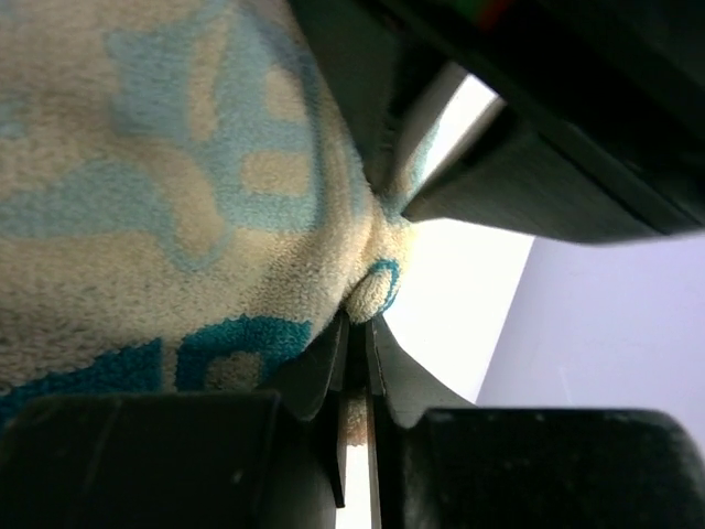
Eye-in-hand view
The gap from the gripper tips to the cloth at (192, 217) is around 8.0 centimeters.
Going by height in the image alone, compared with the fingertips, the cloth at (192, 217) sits higher.
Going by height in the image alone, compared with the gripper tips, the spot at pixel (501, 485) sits lower.
